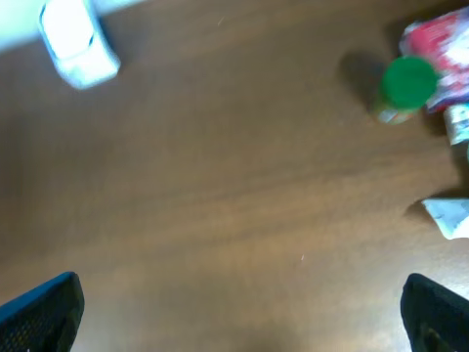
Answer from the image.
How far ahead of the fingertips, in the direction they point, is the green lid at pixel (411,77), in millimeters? 352 mm.
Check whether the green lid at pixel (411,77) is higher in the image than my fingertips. Yes.
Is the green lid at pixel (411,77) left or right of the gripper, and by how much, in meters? 0.221 m to the right.
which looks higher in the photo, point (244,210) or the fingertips Point (244,210).
